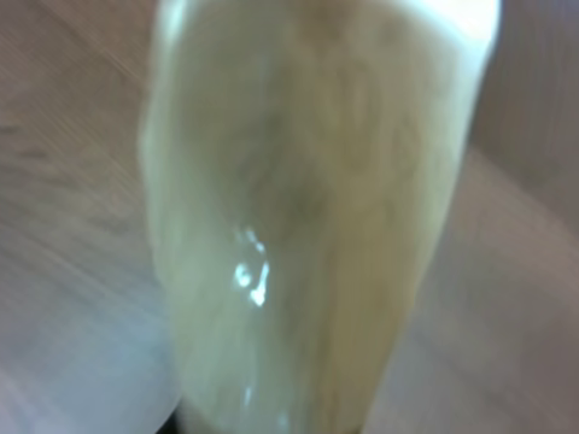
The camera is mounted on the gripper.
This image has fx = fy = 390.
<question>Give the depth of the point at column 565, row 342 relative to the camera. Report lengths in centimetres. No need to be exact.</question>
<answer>around 32 centimetres</answer>
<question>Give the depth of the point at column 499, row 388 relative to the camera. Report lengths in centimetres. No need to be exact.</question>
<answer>around 30 centimetres</answer>
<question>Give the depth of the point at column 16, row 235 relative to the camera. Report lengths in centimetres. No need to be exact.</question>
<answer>around 27 centimetres</answer>
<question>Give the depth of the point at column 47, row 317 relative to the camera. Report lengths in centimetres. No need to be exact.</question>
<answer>around 26 centimetres</answer>
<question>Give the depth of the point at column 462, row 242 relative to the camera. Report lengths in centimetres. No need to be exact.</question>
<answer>around 32 centimetres</answer>
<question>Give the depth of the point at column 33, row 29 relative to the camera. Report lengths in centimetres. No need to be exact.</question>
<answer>around 30 centimetres</answer>
